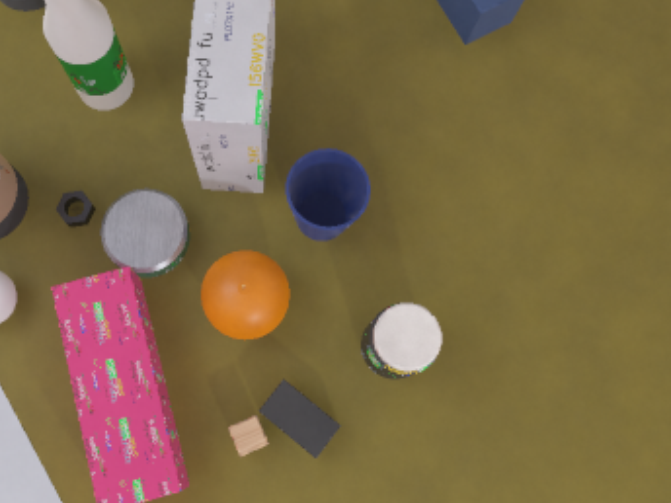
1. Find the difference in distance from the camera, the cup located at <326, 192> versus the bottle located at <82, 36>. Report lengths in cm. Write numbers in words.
fourteen centimetres
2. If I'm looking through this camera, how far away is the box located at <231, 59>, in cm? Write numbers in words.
sixty-six centimetres
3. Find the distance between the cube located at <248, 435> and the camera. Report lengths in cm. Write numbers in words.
seventy-seven centimetres
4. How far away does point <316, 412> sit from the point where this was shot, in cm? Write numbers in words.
seventy-eight centimetres
